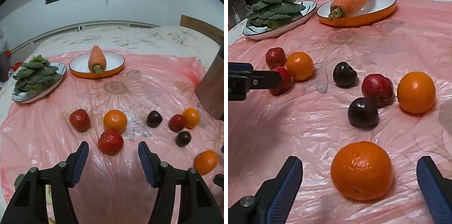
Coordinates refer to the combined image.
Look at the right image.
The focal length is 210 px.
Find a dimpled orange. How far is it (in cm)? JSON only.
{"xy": [361, 170], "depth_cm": 13.0}
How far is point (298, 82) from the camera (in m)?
0.267
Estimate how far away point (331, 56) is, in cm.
29.4
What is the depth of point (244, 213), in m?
0.064
